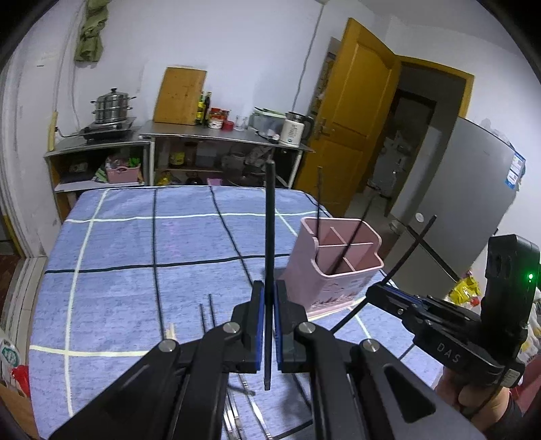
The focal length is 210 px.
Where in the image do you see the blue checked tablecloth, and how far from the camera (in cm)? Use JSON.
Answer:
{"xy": [135, 254], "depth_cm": 33.1}

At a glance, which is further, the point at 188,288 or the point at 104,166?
the point at 104,166

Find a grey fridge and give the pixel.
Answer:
(467, 203)

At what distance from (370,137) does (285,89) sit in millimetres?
923

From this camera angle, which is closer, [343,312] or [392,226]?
[343,312]

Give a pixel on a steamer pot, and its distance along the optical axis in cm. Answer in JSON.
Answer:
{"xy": [113, 108], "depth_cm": 80.2}

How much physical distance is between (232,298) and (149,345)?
15.4 cm

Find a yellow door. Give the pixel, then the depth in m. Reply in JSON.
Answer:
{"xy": [355, 118], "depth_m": 1.483}

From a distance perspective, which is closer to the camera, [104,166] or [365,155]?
[104,166]

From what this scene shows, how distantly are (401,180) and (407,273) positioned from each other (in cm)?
224.3

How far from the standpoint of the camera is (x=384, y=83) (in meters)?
1.311

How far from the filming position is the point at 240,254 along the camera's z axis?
1.330 ft

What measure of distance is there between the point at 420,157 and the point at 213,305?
3153 millimetres

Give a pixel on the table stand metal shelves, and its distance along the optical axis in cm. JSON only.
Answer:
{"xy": [220, 149], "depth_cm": 150.6}

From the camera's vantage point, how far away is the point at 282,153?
1.692m

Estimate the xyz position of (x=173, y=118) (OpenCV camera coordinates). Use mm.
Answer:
(-669, -816, 1217)

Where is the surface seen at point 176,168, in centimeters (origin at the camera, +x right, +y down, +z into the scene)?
(-67.0, -47.7, 138.6)

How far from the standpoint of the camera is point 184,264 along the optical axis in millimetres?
349

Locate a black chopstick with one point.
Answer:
(269,230)

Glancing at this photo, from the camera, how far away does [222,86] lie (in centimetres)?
126.1

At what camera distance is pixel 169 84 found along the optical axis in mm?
1073

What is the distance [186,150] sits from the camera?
136.5 cm

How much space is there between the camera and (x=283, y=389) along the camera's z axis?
22.0cm
